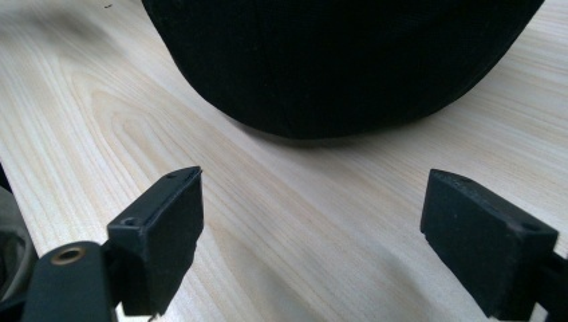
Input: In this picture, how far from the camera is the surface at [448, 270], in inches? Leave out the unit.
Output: 4.4
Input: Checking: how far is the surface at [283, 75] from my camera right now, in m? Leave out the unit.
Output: 0.105
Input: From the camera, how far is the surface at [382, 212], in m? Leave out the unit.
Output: 0.130
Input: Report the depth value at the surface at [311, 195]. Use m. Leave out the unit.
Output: 0.140
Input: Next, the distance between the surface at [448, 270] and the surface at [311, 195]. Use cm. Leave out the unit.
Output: 6.3
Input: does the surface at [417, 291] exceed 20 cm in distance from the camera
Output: no
